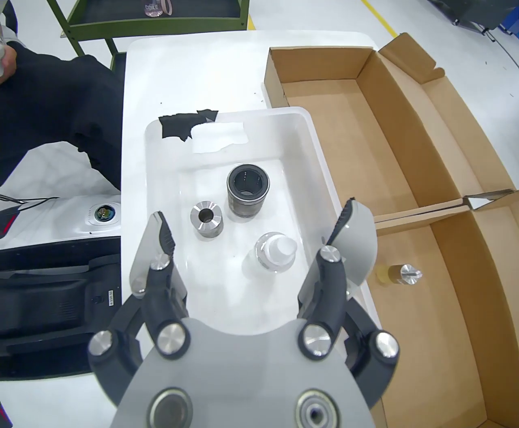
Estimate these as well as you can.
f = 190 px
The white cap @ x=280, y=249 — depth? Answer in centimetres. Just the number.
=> 14
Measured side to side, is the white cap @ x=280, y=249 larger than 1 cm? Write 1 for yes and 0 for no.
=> 1
